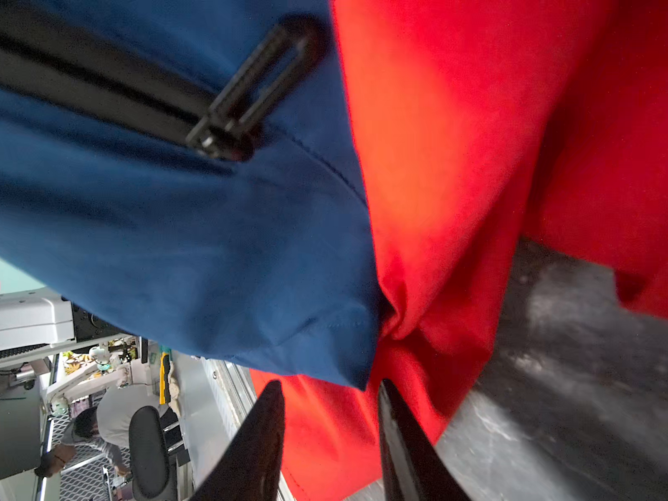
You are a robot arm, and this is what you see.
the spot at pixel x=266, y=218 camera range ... 0.077 m
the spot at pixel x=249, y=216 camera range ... 0.075 m
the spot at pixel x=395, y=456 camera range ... 0.074 m
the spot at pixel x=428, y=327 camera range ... 0.091 m
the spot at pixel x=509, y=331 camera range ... 0.089 m
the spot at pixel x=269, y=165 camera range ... 0.066 m
